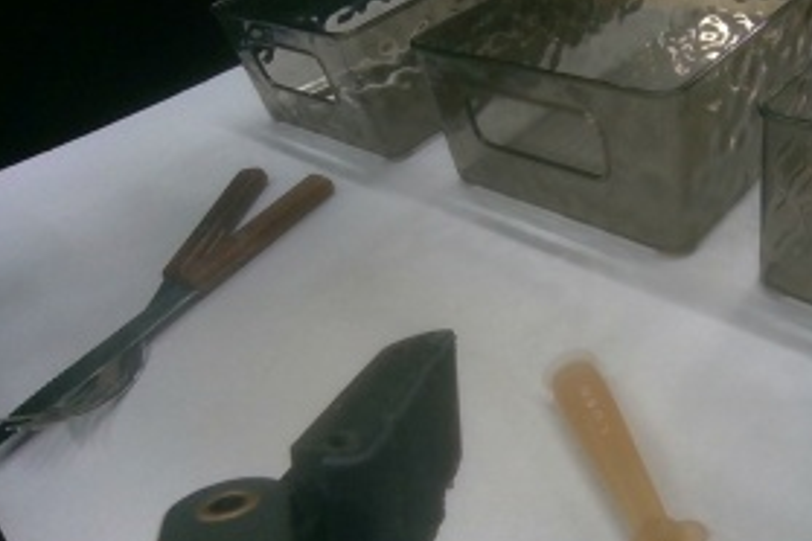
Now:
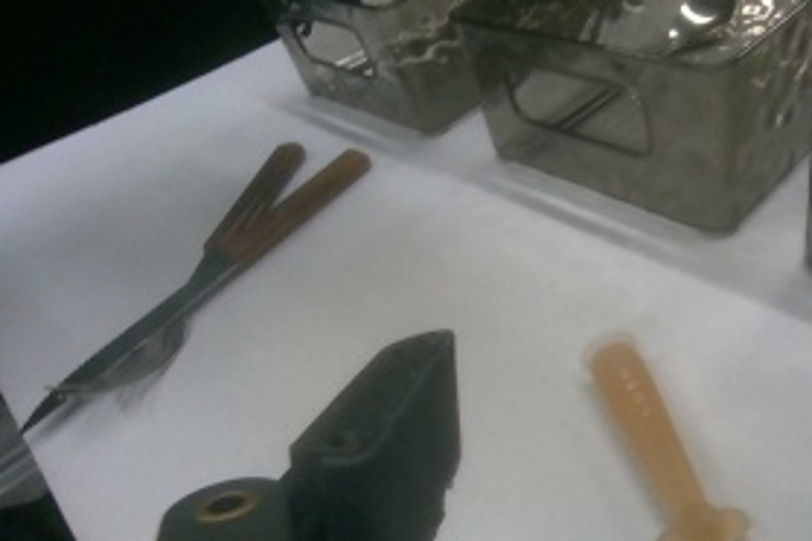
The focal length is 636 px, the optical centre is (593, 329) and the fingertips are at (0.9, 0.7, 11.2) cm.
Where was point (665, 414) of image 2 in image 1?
[625, 431]
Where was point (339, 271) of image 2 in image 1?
[301, 296]
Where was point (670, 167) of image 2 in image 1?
[629, 189]
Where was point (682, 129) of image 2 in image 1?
[639, 153]
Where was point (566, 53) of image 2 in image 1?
[524, 80]
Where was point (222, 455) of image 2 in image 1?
[182, 481]
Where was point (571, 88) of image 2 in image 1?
[532, 114]
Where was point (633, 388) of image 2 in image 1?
[592, 406]
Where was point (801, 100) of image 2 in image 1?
[752, 124]
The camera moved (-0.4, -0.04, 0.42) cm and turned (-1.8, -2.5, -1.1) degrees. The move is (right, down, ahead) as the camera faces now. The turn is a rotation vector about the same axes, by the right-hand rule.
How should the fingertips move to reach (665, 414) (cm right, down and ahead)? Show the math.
Same point in image 1: (625, 431)
Lens distortion: small
With the camera's turn undone = (625, 431) rotated by (1.8, 2.5, 1.1) degrees = (651, 412)
Disparity in x = 651 - 665 = -14 px
Pixels from centre = 651 - 593 = 58 px
Depth = (focal length * move right - pixels from centre * move ahead) / disparity = (636 * (-0.4) - 58 * 0.42) / (-14) = (-254.4 - 24.36) / (-14) = -278.76 / (-14) = 19.9 cm
Right of the camera = (x - centre x) * depth / focal length = (665 - 593) * 19.9 / 636 = 2.3 cm
Down from the camera = (y - centre y) * depth / focal length = (414 - 329) * 19.9 / 636 = 2.7 cm
Offset = (right, down, depth) - fingertips = (2.3, 2.7, 19.9) - (0.9, 0.7, 11.2) = (1.4, 2.0, 8.7) cm
Between the fingers? no
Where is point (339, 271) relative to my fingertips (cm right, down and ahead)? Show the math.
Same point in image 1: (301, 296)
Lens distortion: small
With the camera's turn undone = (301, 296) rotated by (1.8, 2.5, 1.1) degrees = (334, 271)
Disparity in x = 334 - 339 = -5 px, too small to triangulate
Depth ~ 30.2 cm
Right of the camera = (x - centre x) * depth / focal length = (339 - 593) * 30.2 / 636 = -12.1 cm
Down from the camera = (y - centre y) * depth / focal length = (271 - 329) * 30.2 / 636 = -2.8 cm
Offset = (right, down, depth) - fingertips = (-12.1, -2.8, 30.2) - (0.9, 0.7, 11.2) = (-13.0, -3.5, 19.0) cm
Between the fingers? no
